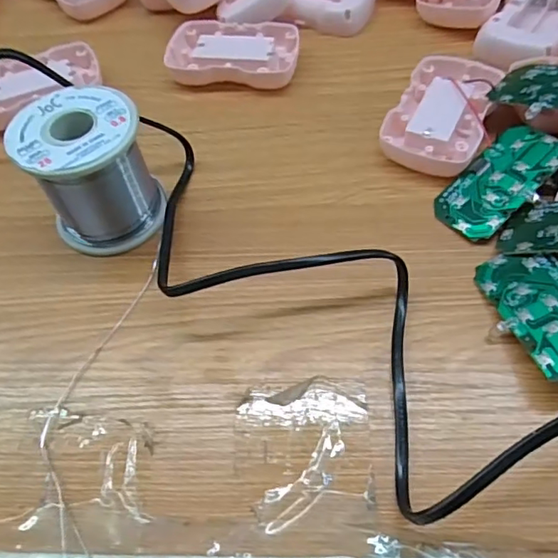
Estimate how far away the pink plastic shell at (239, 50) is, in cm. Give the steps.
Opposite edges: (164, 54), (298, 58)
True size ≈ 9.3 cm
Size in pixels = √((298 - 164)² + (58 - 54)²) = 134 px
Focal length ≈ 530 px
Distance from the camera = focal length × true size / size in pixels = 530 × 9.3 / 134 = 36.8 cm
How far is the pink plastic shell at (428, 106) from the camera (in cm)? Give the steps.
Opposite edges: (457, 57), (419, 172)
True size ≈ 7.3 cm
Size in pixels = √((457 - 419)² + (172 - 57)²) = 121 px
Distance from the camera = focal length × true size / size in pixels = 530 × 7.3 / 121 = 32.0 cm
